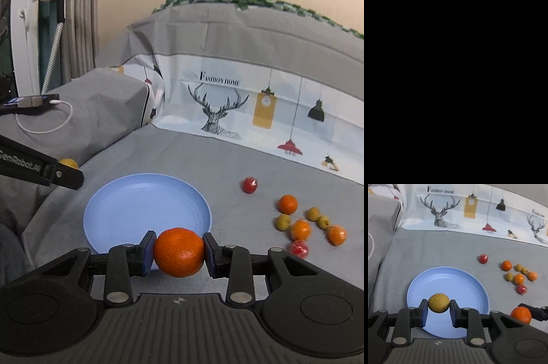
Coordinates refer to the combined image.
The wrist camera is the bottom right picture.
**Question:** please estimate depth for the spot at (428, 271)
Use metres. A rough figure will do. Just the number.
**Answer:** 0.34

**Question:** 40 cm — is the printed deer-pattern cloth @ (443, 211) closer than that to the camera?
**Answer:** no

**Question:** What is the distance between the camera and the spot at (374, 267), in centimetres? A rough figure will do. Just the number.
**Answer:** 25

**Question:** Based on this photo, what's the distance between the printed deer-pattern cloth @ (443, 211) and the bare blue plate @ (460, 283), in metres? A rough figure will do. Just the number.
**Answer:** 0.40

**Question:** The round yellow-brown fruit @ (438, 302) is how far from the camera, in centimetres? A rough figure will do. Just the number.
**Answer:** 13

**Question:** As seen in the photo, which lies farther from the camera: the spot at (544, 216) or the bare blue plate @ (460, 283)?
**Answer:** spot at (544, 216)

